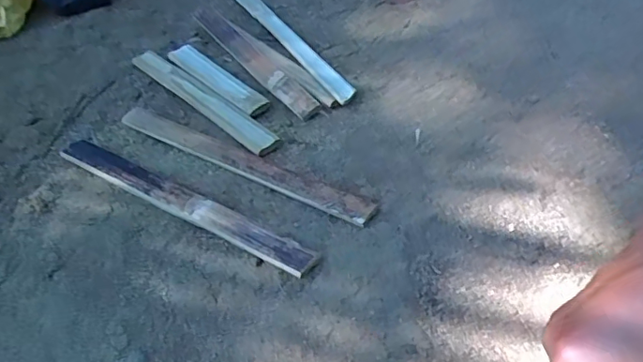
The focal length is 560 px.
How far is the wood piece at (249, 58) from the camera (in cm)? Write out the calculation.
Edge pixels: (197, 10), (314, 114)
Physical size ≈ 23.0 cm
Apparent size = √((314 - 197)² + (114 - 10)²) = 157 px
Depth = focal length · physical size / apparent size = 560 · 23.0 / 157 = 82.0 cm
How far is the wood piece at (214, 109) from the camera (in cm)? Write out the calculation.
Edge pixels: (140, 54), (272, 149)
Physical size ≈ 22.4 cm
Apparent size = √((272 - 140)² + (149 - 54)²) = 163 px
Depth = focal length · physical size / apparent size = 560 · 22.4 / 163 = 77.0 cm
